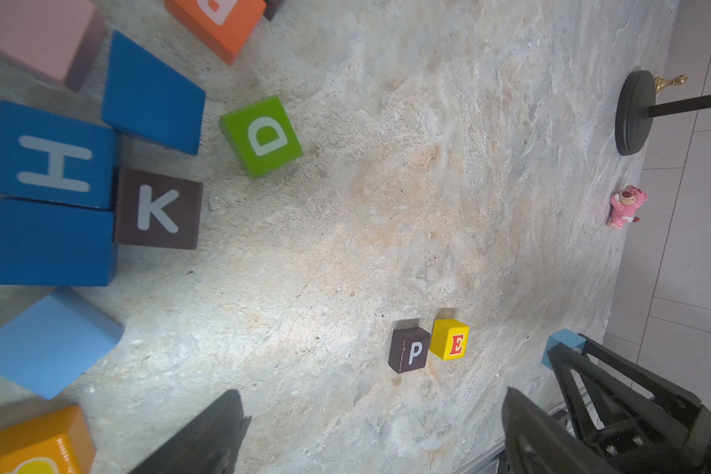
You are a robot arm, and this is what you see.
[INFO] fingertips to the cube at (59, 153): 14.0 centimeters.
[INFO] fingertips to the green block at (257, 128): 12.3 centimeters.
[INFO] fingertips to the yellow block at (451, 331): 15.9 centimeters.
